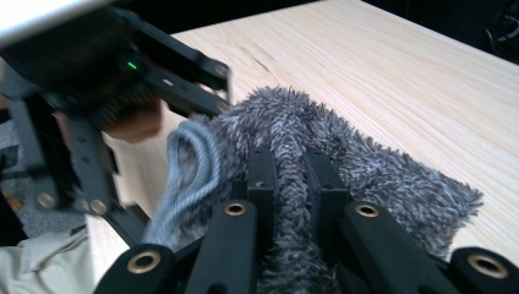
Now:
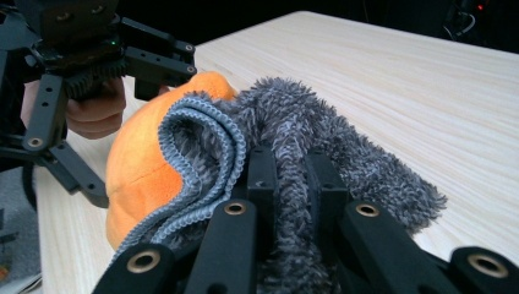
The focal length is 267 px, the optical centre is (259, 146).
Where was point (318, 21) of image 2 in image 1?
[366, 12]
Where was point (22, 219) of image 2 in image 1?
hidden
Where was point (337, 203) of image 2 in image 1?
on the gripper
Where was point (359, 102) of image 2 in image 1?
[403, 115]
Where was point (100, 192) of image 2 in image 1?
moved
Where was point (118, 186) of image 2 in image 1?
moved
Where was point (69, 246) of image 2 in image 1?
hidden
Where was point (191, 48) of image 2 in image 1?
moved
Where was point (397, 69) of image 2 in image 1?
[444, 84]
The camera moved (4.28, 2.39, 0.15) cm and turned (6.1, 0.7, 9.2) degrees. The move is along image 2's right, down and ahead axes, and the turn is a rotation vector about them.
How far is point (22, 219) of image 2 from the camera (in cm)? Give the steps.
Same point in image 1: hidden, so can't triangulate
Depth by eye ≈ 118.0 cm
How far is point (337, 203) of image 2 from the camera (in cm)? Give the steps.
Same point in image 1: it moves with the camera, so can't triangulate
Depth by eye ≈ 7.1 cm
